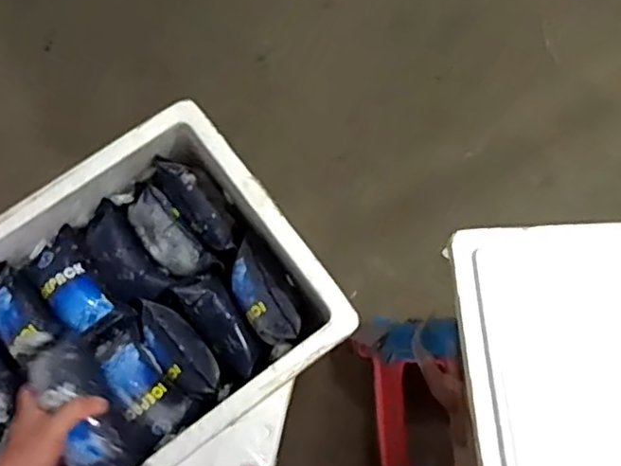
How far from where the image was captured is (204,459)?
3.158ft

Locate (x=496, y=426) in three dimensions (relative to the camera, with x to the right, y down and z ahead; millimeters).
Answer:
(227, 240, 796)

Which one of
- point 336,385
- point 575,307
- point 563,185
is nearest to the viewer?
point 575,307

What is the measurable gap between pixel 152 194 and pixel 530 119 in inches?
43.76

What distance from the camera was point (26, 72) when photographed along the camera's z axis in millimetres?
1628

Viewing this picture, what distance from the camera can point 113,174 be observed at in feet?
2.576

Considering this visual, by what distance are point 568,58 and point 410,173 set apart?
1.654 feet

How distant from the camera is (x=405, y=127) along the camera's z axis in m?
1.547

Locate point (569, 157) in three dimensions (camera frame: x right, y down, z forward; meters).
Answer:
(0.620, -0.183, 1.579)

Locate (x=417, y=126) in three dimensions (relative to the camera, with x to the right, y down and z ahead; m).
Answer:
(0.259, -0.262, 1.555)

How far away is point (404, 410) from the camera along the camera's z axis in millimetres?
1139

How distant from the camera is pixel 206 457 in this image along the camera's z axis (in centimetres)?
96.4

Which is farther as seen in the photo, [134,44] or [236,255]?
[134,44]

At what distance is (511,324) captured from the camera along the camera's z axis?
82.9 centimetres

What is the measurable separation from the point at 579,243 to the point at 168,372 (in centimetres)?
57.3

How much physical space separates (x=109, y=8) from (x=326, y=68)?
2.012 feet

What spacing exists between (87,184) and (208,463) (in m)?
0.491

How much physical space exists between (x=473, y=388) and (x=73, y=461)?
49.1 centimetres

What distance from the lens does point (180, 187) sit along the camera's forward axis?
82.7cm

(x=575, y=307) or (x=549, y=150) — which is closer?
(x=575, y=307)

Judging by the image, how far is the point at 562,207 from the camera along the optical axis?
1527mm

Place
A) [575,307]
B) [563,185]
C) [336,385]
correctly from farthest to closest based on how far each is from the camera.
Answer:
[563,185], [336,385], [575,307]

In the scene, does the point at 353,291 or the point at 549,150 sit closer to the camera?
the point at 353,291
